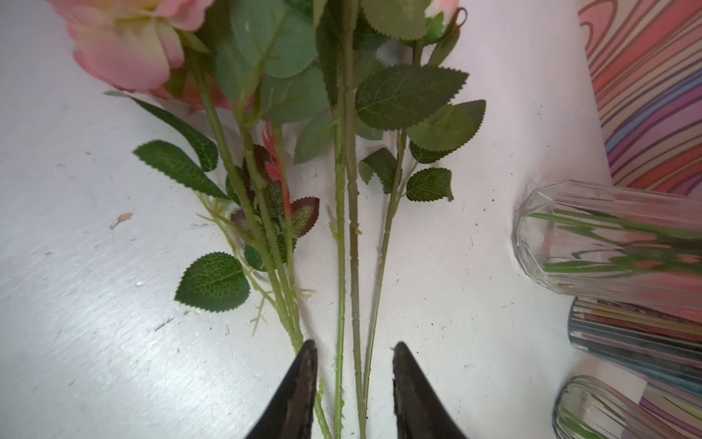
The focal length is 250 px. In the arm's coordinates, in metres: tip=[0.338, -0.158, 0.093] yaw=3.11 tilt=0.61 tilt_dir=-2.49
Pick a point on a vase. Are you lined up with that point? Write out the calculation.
Vase: pixel (610, 243)
Where the gripper would land if it went straight down: (295, 285)
Error right in the picture: about 0.247 m
Error up in the picture: about 0.016 m
Picture right, in the arm's axes = (cos(yaw), sin(yaw)) = (cos(3.11), sin(3.11)) = (-1.000, 0.032)
Picture up, in the arm's axes = (-sin(yaw), cos(yaw)) = (-0.032, -1.000)
Move = error right * picture right + error up * picture up = 0.247 * (-1.000, 0.032) + 0.016 * (-0.032, -1.000) = (-0.248, -0.008) m
Goal = tip + move = (0.338, -0.158) + (-0.248, -0.008) = (0.090, -0.166) m
Length of the move = sqrt((-0.248)^2 + (-0.008)^2) = 0.248 m
Lined up (within 0.02 m)? 0.248 >= 0.02, so no
